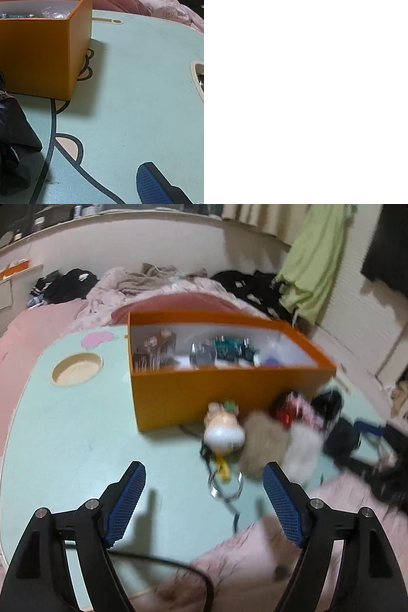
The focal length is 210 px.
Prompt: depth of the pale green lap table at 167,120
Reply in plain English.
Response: About 16.3 centimeters from the camera.

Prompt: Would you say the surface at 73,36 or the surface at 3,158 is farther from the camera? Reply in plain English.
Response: The surface at 73,36 is further away.

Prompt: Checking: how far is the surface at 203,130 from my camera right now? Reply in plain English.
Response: It's roughly 15.7 centimeters from the lens.

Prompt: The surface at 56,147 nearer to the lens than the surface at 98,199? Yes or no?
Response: no

